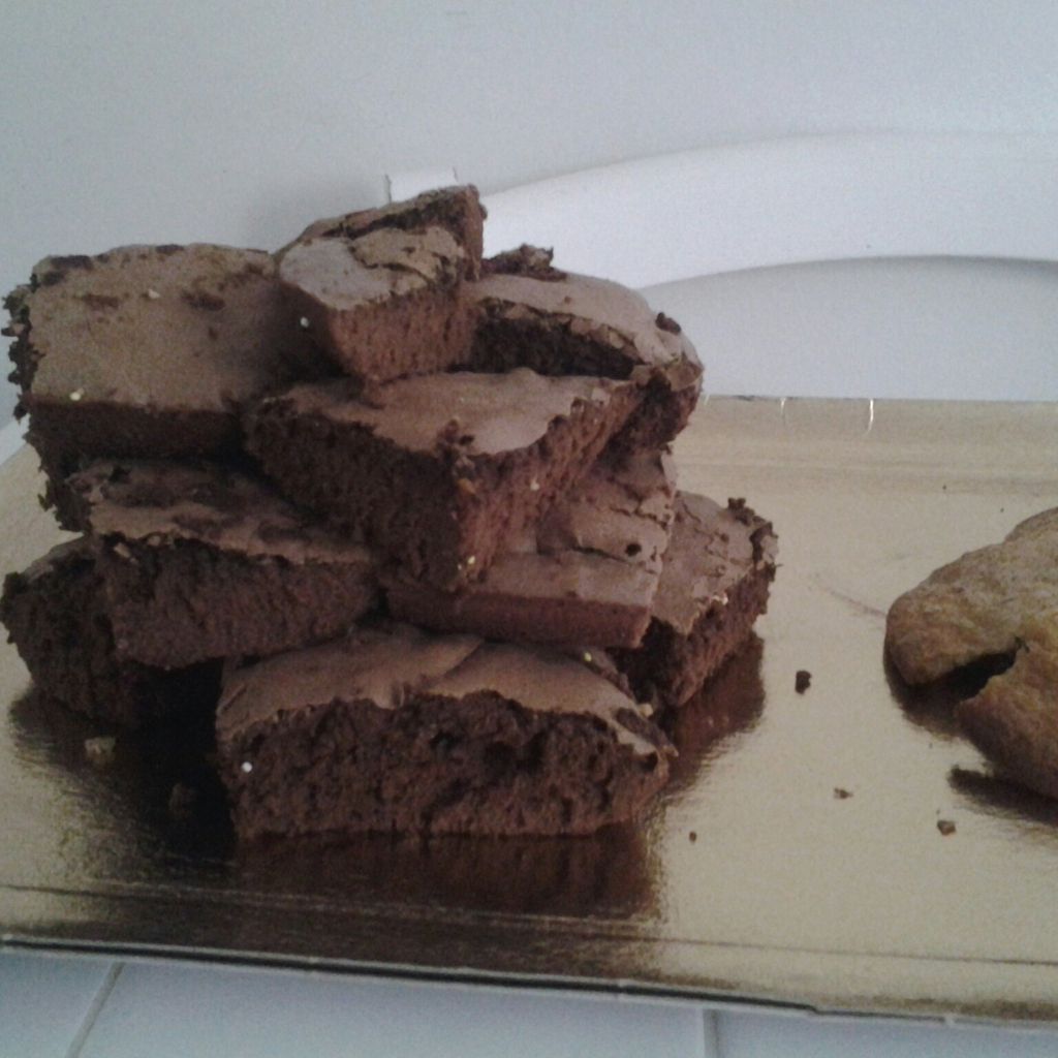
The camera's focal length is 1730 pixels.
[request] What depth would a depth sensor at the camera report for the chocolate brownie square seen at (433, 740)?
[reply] about 22.9 cm
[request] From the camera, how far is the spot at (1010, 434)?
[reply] about 33.6 cm
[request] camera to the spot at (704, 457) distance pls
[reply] about 33.3 cm
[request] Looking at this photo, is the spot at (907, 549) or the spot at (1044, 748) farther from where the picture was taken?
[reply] the spot at (907, 549)
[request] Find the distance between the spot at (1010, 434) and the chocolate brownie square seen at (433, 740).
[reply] about 15.8 cm
